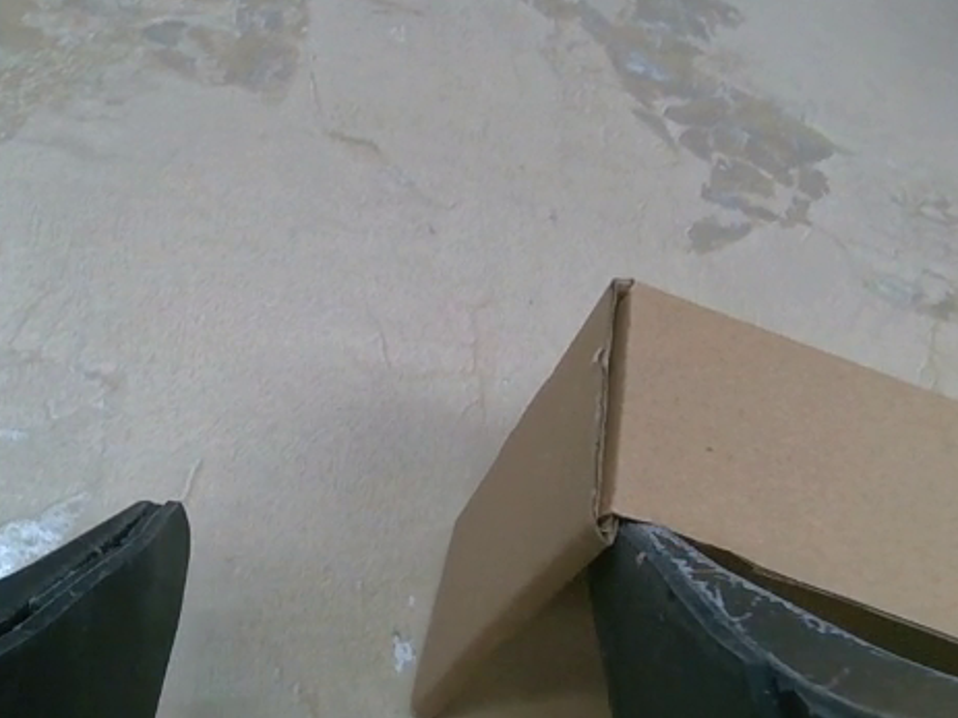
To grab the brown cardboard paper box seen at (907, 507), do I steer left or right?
Hmm, right.

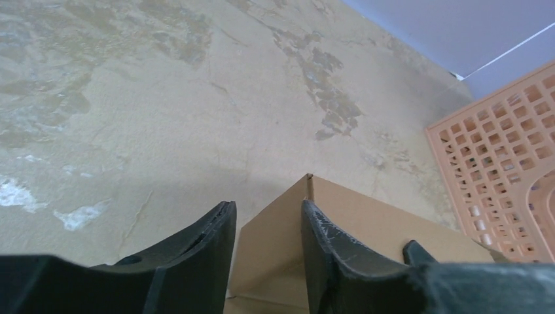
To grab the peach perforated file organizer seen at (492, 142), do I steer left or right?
Hmm, right.

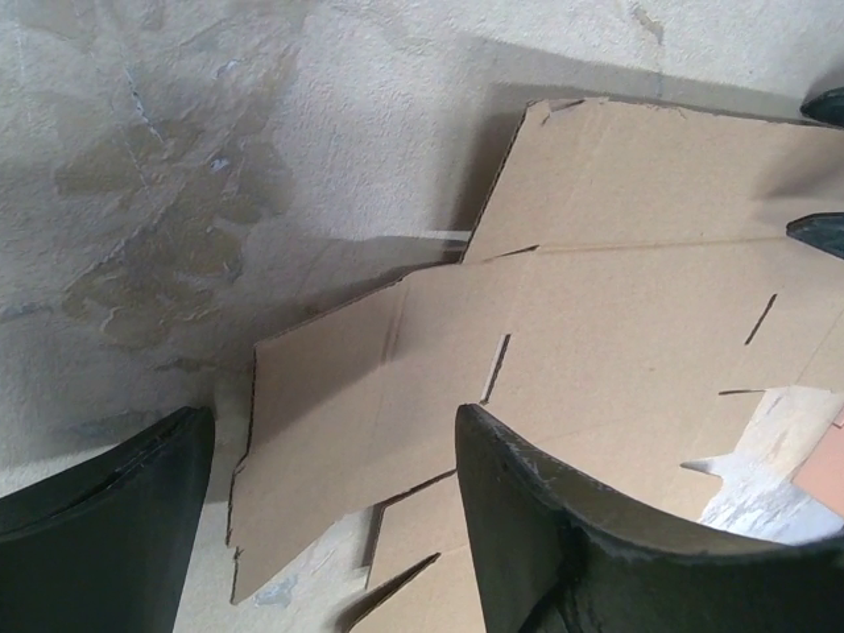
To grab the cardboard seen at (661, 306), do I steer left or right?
Hmm, right.

